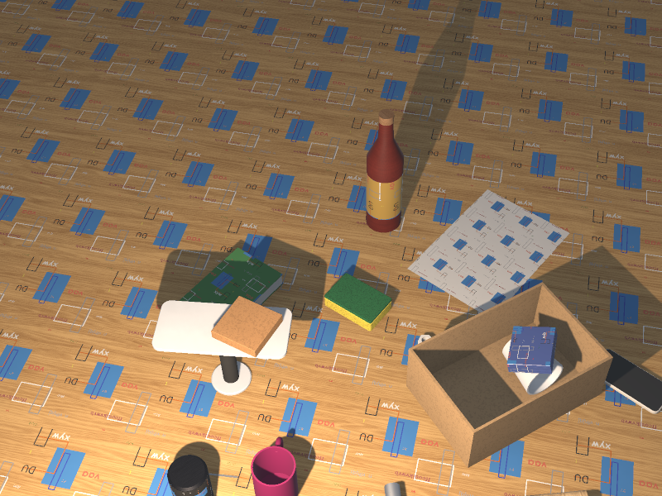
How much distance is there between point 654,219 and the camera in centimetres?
208.8

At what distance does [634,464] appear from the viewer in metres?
1.704

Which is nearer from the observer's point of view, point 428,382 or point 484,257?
point 428,382

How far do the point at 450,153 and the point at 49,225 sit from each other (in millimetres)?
916

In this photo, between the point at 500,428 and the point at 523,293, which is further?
the point at 523,293

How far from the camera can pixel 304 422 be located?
5.817 ft

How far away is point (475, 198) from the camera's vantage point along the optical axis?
7.022 ft

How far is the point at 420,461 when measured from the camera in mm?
1716

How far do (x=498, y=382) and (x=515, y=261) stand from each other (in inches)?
12.12

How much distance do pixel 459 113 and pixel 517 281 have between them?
1.735ft

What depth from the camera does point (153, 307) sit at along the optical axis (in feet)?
6.425

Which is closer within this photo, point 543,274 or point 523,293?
point 523,293

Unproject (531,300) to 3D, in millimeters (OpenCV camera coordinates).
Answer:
(382, 100, 1842)

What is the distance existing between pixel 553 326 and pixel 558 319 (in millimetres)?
33

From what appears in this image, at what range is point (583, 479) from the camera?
1.687 m

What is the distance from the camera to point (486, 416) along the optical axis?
1.771m

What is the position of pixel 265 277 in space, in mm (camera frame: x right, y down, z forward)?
(-134, 60, 1966)
